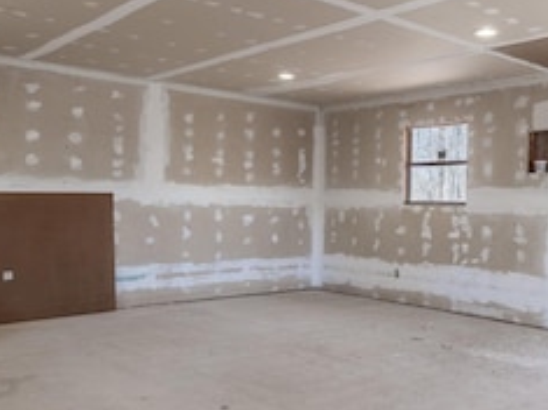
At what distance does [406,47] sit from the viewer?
551 cm

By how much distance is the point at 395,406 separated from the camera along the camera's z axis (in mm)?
3869

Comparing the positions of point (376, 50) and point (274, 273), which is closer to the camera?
point (376, 50)

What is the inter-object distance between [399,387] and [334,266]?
16.0ft

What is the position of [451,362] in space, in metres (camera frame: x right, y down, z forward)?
(1.51, 1.32, 4.93)

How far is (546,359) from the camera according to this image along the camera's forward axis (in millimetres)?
4911

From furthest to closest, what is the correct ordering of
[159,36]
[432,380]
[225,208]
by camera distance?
1. [225,208]
2. [159,36]
3. [432,380]

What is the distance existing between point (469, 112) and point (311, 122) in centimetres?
278

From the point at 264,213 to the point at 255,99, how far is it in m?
1.60

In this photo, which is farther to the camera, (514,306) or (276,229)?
(276,229)

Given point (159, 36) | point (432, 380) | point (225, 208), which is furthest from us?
point (225, 208)

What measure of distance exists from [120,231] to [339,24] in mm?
4057

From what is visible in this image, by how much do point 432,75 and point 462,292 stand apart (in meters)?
2.61

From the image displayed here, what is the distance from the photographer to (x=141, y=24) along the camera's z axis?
17.4 feet

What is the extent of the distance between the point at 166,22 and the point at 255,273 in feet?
14.6

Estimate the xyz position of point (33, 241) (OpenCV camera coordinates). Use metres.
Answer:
(-2.49, 0.40, 7.18)

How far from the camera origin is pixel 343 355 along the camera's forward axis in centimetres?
521

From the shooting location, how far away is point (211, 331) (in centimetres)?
627

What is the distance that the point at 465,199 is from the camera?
722 centimetres

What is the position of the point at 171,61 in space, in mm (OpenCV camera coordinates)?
(-978, -1472, 6662)

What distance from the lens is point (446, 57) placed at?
5813 mm

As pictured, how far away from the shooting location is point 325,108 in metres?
9.26

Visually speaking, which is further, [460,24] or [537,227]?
[537,227]
